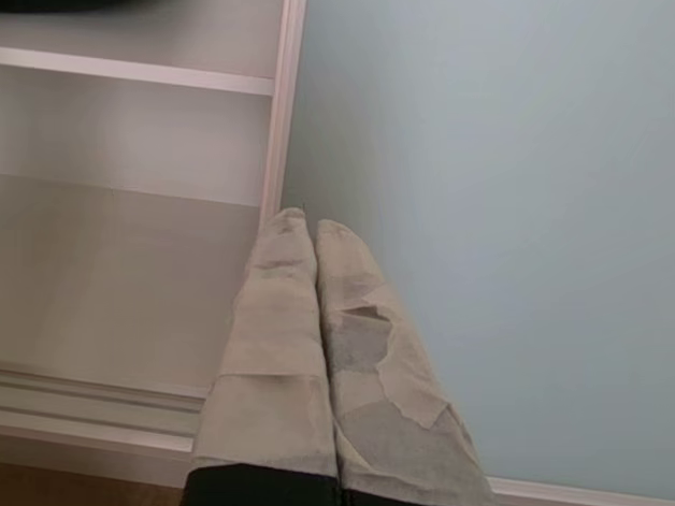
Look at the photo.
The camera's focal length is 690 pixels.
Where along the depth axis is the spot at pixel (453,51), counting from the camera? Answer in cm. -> Approximately 59.1cm
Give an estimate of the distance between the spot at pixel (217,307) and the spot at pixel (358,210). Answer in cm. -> Approximately 47.1cm
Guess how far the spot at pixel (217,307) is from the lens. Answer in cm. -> Approximately 108.1cm
